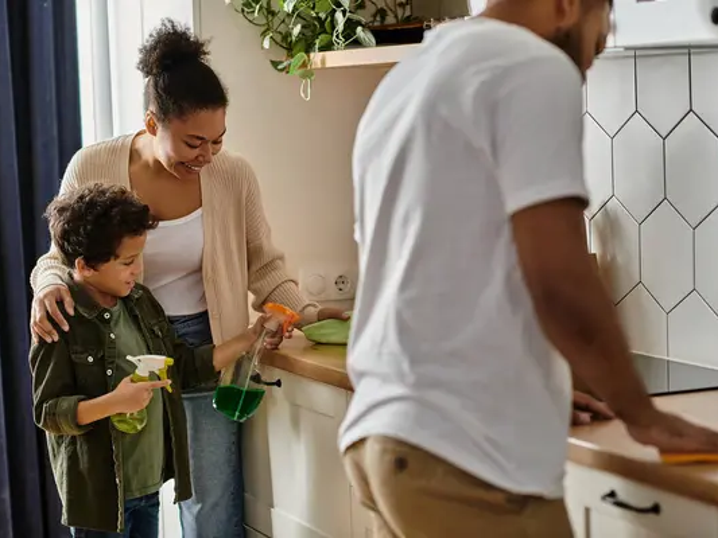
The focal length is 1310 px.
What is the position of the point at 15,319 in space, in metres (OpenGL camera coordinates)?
(-0.86, -0.13, -3.26)

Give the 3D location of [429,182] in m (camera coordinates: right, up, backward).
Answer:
(0.07, 0.09, -1.39)

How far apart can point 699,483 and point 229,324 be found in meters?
1.33

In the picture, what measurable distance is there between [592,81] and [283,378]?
88cm

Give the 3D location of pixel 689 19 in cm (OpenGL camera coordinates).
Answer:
(46, 35, -182)

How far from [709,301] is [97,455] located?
3.81 feet

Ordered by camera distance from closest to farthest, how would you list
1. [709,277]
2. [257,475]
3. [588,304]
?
1. [588,304]
2. [709,277]
3. [257,475]

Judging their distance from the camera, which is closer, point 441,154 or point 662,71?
point 441,154

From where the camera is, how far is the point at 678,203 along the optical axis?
243 centimetres

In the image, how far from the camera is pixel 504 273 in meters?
1.38

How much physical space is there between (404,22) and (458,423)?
5.65 ft

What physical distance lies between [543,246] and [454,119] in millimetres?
170

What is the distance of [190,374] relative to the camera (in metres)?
2.62

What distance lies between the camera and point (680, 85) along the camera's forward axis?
2.40 m

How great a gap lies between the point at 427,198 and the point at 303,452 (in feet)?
4.62

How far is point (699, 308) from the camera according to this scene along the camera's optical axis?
7.91ft

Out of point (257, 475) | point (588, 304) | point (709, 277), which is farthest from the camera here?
point (257, 475)

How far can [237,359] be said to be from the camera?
273cm

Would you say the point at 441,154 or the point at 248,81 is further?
the point at 248,81

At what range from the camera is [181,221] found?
106 inches

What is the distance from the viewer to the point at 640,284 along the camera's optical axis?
2.55 m

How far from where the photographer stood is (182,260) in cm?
271

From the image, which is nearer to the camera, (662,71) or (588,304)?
(588,304)
